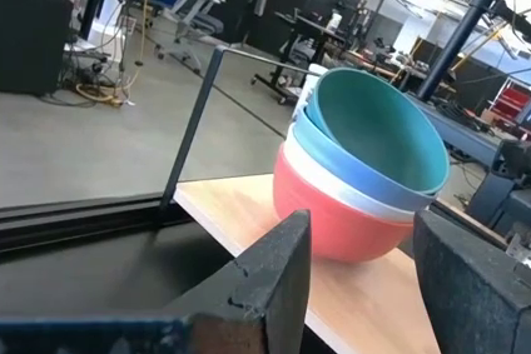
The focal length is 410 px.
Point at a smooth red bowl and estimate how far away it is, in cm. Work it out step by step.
Location: (355, 238)
Opposite edges: (273, 184), (385, 253)
Apparent size = √((385 - 273)² + (253 - 184)²) = 132 px
Real size ≈ 11.6 cm
Distance from the camera = focal length · real size / apparent size = 410 · 11.6 / 132 = 36.0 cm
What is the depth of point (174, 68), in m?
4.619
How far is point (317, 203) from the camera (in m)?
0.326
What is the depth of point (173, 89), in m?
3.933
